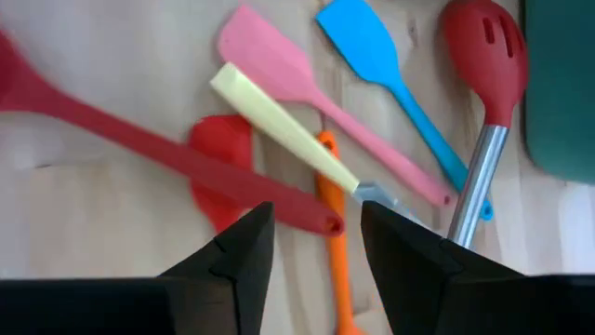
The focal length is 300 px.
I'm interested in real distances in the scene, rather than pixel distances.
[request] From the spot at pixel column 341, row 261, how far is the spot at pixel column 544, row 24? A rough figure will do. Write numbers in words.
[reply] twenty-three centimetres
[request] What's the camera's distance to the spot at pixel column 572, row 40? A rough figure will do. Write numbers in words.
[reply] twenty centimetres
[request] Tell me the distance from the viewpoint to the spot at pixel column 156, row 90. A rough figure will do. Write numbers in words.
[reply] seventeen centimetres
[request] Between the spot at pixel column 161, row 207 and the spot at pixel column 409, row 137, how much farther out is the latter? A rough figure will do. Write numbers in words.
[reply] four centimetres
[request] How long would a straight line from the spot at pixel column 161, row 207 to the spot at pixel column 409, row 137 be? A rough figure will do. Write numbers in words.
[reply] eighteen centimetres
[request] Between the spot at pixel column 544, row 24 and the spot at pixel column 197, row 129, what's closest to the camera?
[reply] the spot at pixel column 197, row 129
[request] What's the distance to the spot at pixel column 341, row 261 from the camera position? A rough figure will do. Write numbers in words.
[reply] twenty-one centimetres
